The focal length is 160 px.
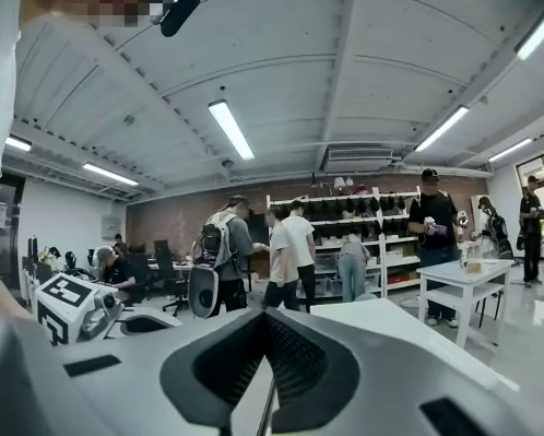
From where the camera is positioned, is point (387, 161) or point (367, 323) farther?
point (387, 161)

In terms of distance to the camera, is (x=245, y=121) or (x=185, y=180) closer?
(x=245, y=121)

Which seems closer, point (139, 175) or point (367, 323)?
point (367, 323)

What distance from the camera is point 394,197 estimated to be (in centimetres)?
283.4

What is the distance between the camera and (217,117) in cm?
169.2

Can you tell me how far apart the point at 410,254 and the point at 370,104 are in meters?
2.904

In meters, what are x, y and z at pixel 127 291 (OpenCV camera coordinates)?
(-1.999, 0.990, 1.687)

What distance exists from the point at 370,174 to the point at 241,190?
3.158 m

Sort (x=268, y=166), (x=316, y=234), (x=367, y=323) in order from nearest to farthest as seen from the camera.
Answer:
(x=367, y=323), (x=316, y=234), (x=268, y=166)

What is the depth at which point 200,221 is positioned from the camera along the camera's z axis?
4.022 meters

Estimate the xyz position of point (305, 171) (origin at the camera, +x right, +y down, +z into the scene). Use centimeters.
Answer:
(77.4, -109.5, 374.2)

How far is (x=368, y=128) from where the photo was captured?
2.555 meters

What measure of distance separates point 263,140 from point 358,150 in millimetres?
1832

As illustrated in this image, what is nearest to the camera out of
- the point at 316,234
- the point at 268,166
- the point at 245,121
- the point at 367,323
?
the point at 367,323

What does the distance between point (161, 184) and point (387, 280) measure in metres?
6.127

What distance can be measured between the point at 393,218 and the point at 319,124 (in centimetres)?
221.6

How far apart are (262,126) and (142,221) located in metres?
4.529

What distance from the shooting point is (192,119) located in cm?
216.4

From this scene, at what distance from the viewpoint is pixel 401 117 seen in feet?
7.030

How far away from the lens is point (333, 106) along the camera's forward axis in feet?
6.145

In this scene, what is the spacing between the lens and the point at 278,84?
1743 millimetres

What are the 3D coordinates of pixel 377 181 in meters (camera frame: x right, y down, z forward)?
(2.525, -0.885, 3.567)

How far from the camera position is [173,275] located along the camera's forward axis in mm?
2661
